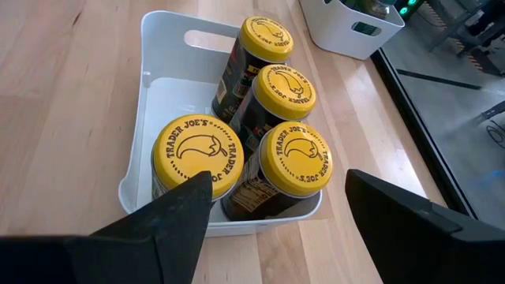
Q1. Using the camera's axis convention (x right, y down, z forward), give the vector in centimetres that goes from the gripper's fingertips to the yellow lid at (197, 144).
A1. [-4.0, -1.7, 3.0]

